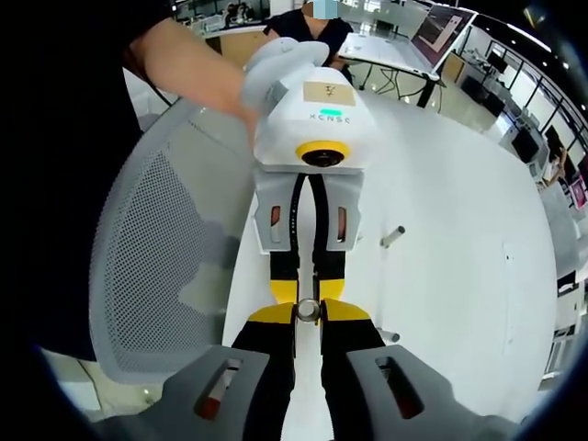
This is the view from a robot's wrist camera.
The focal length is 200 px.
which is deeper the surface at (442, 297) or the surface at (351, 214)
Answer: the surface at (442, 297)
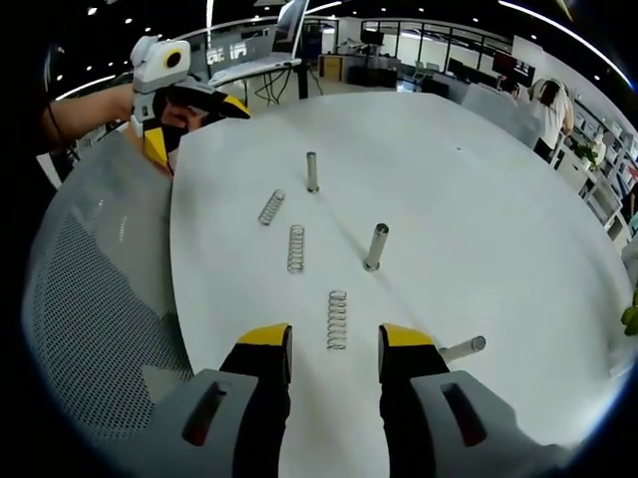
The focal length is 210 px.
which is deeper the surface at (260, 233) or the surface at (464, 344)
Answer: the surface at (260, 233)
